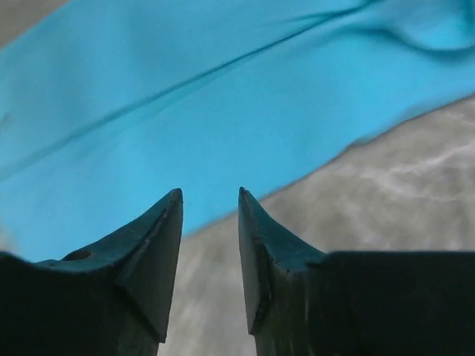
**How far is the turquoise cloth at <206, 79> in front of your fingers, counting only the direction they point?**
5 inches or so.

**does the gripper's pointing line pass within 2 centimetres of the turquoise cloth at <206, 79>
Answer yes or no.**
no

